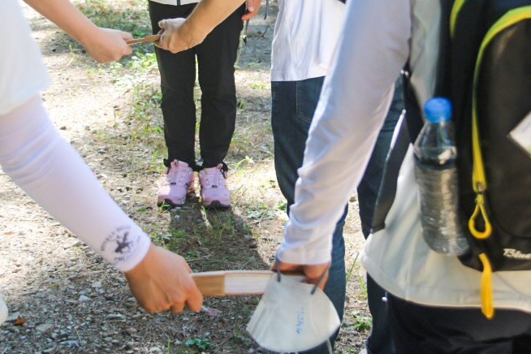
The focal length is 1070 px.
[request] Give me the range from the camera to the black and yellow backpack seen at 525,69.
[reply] About 127.4 cm.
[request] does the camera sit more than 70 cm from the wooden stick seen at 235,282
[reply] Yes.
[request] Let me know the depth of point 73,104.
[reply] About 429.6 cm.
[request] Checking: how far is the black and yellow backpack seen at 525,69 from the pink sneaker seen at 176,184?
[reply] About 205.0 cm.
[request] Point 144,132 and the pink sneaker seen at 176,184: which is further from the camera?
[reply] Point 144,132.
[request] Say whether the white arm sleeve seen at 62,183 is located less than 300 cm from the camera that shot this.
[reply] Yes.
